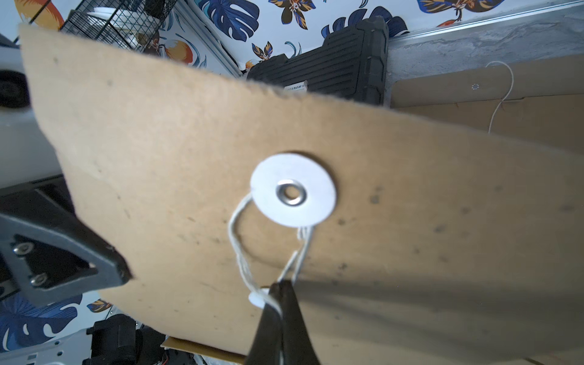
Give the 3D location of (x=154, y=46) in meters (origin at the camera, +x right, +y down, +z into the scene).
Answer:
(-0.389, -0.373, 0.615)

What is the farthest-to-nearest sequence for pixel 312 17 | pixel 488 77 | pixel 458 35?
1. pixel 312 17
2. pixel 458 35
3. pixel 488 77

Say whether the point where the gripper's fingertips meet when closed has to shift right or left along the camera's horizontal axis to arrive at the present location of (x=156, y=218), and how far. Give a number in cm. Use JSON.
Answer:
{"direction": "left", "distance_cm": 5.2}

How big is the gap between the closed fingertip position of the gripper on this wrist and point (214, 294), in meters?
0.04

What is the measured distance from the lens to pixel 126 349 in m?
0.38

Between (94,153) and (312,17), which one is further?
(312,17)

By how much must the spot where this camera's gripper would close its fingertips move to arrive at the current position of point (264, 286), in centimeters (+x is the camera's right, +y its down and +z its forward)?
(-1.0, -0.3, 0.0)

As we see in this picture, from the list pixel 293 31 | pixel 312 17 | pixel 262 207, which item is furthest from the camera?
pixel 293 31

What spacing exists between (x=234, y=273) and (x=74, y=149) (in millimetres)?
80

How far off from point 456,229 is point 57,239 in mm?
178

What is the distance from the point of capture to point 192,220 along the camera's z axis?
80 mm

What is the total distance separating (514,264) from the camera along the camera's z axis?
0.199 ft

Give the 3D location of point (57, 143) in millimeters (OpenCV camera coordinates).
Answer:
(-90, -13, 81)

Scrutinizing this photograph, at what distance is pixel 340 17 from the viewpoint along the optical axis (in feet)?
1.66

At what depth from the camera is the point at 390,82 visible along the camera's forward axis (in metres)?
0.43

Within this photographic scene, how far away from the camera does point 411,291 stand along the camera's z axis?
7.9 centimetres

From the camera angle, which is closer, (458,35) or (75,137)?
(75,137)

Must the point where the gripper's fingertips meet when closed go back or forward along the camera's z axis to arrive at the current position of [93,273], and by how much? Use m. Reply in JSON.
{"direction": "forward", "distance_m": 0.020}

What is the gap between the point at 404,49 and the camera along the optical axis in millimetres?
443

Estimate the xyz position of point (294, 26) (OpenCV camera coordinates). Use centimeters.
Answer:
(3.4, -40.2, 57.8)

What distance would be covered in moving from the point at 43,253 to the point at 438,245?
0.20 m

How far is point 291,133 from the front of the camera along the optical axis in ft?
0.17

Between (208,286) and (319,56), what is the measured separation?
0.48 meters

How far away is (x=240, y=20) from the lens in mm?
634

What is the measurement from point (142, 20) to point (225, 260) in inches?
23.62

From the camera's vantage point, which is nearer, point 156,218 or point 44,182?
point 156,218

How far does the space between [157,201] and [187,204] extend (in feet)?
0.04
